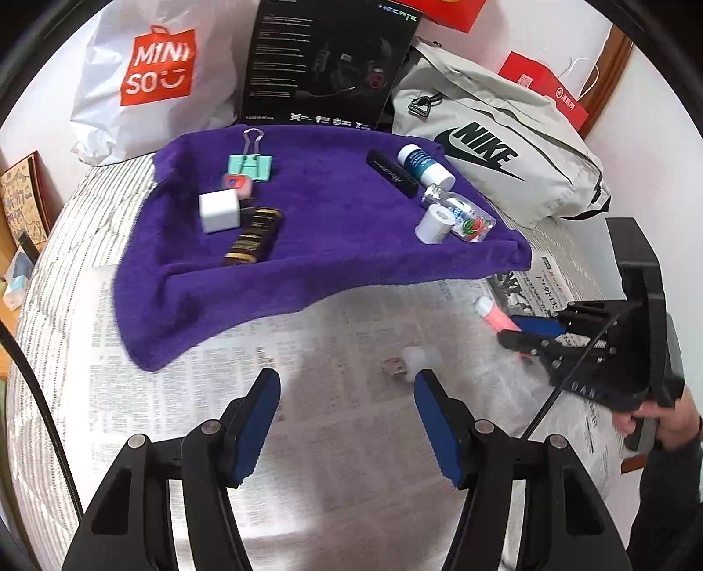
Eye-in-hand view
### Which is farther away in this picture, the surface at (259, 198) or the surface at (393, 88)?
The surface at (393, 88)

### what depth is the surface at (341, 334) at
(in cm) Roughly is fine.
18 centimeters

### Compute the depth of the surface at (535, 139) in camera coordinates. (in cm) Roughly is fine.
26 centimeters

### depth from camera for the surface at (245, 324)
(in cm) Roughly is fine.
17 centimeters

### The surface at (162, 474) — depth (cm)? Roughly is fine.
6 centimeters

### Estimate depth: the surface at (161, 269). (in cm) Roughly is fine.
12 centimeters

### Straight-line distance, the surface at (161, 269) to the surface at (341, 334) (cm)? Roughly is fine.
12 centimeters

